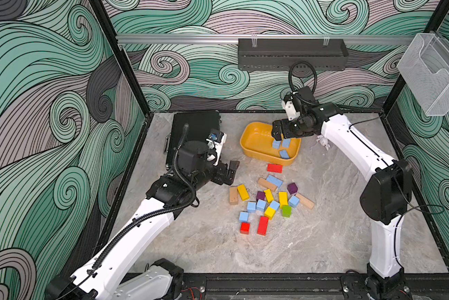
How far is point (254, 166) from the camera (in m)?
1.04
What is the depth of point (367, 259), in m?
0.81
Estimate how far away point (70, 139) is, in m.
0.77
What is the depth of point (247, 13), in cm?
90.5
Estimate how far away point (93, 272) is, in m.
0.41
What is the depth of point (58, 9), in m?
0.72
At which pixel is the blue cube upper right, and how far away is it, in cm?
(294, 201), 90.8 cm
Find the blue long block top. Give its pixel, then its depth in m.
(274, 180), 0.980 m
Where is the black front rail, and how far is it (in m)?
(212, 289), 0.760 m
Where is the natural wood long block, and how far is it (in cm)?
(305, 201), 92.7 cm
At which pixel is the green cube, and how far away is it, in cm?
(286, 211), 91.1 cm
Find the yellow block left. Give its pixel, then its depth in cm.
(242, 189), 95.9 cm
